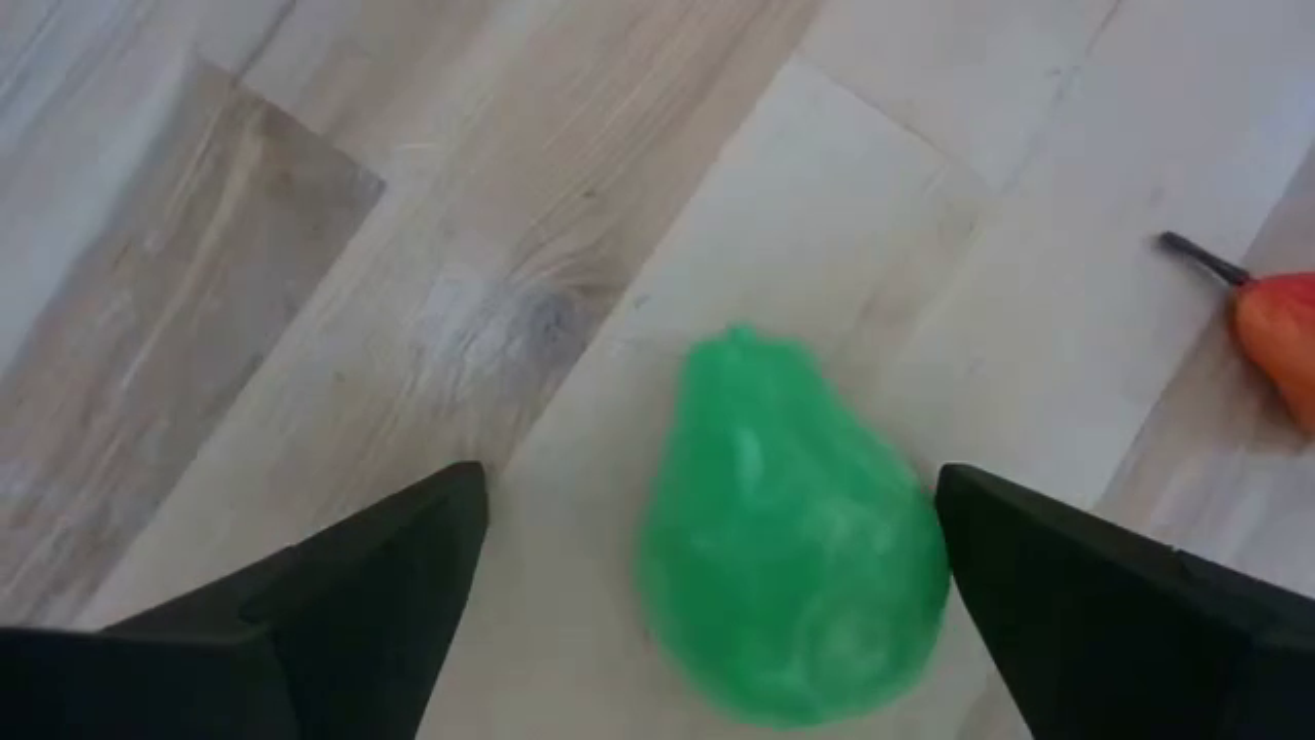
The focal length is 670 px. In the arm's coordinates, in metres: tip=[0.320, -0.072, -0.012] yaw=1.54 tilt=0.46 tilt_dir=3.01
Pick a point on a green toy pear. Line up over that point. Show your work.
Green toy pear: pixel (792, 535)
Spot straight below the gripper: (723, 492)
Gap right in the image ≈ 0.007 m
Gap up in the image ≈ -0.005 m
Image right, in the arm's axes = (cos(yaw), sin(yaw)) = (cos(1.54), sin(1.54)) = (0.031, 1.000)
Image up, in the arm's axes = (-sin(yaw), cos(yaw)) = (-1.000, 0.031)
Move = gap right · image right + gap up · image up = 0.007 · (0.031, 1.000) + (-0.005) · (-1.000, 0.031) = (0.005, 0.007) m
New position = tip + move = (0.320, -0.072) + (0.005, 0.007) = (0.325, -0.065) m
Distance to move = √(0.005² + 0.007²) = 0.009 m
Lined up to begin with (within 0.02 m)? 0.009 < 0.02, so yes
